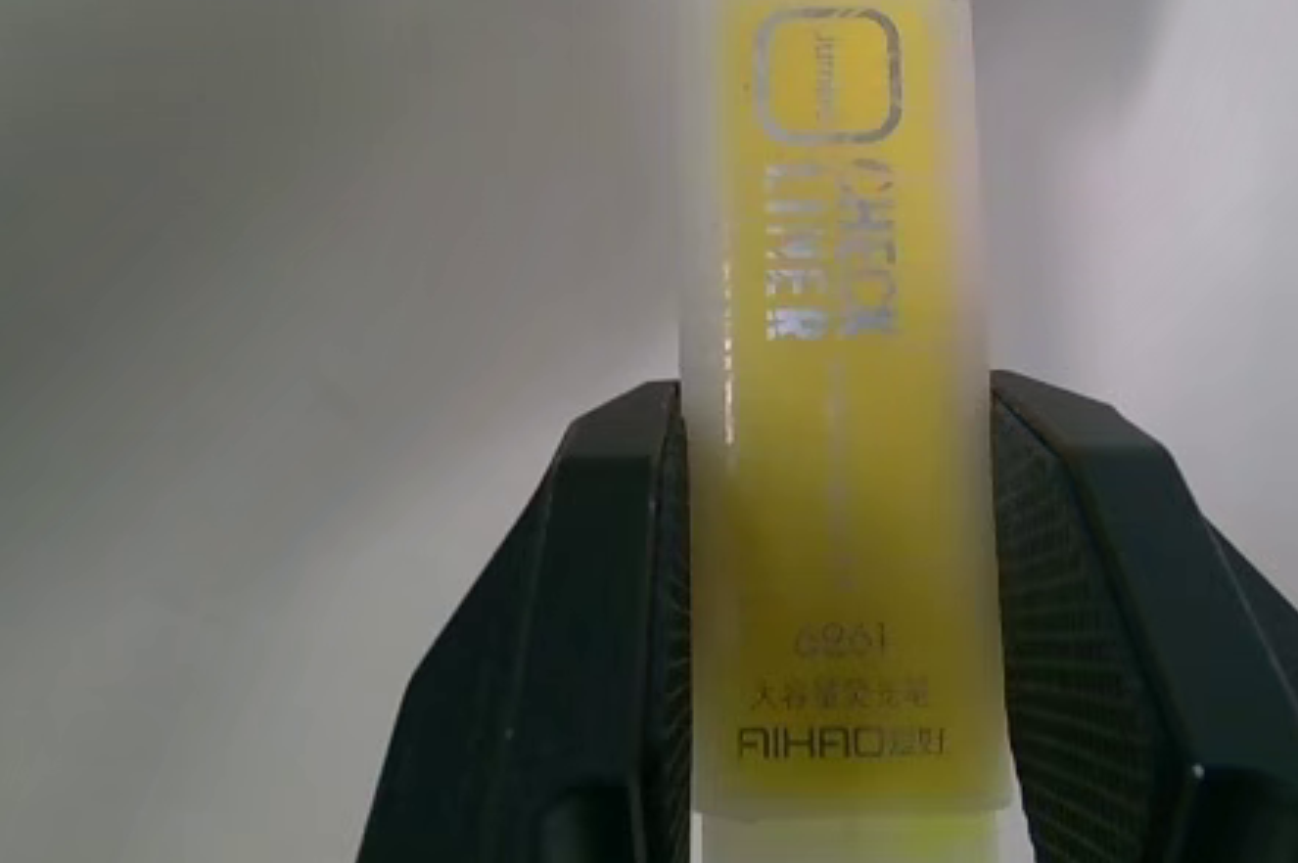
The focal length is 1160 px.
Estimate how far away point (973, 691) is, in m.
0.084
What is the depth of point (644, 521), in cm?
7.2
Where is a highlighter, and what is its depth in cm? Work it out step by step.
Location: (829, 286)
Opposite edges: (690, 256), (977, 247)
Size in the image = sqrt((977 - 690)^2 + (256 - 247)^2) = 287 px
Actual size: about 2.2 cm
Distance = focal length * actual size / size in the image = 1160 * 2.2 / 287 = 8.9 cm
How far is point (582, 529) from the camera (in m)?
0.071
